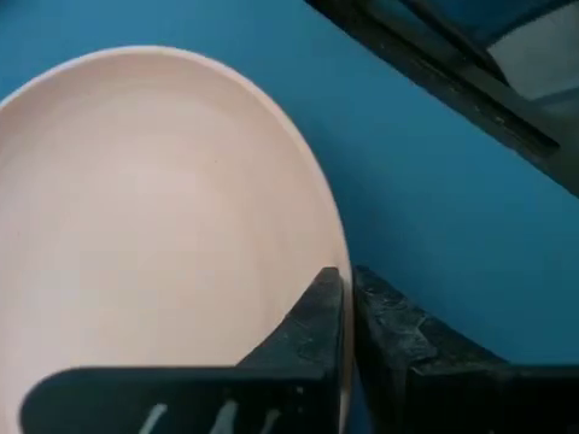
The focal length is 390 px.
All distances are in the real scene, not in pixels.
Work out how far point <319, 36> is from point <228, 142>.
Approximately 5.8 centimetres.
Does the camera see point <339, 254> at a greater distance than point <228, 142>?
No.
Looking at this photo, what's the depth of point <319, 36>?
Approximately 15.2 centimetres.
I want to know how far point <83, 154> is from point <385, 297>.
Approximately 13.9 centimetres.
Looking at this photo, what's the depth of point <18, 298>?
Approximately 16.7 centimetres.
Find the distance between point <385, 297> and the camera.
Approximately 8.1 centimetres.
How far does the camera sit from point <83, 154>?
Approximately 16.4 centimetres.
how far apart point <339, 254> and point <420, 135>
Approximately 5.2 centimetres.
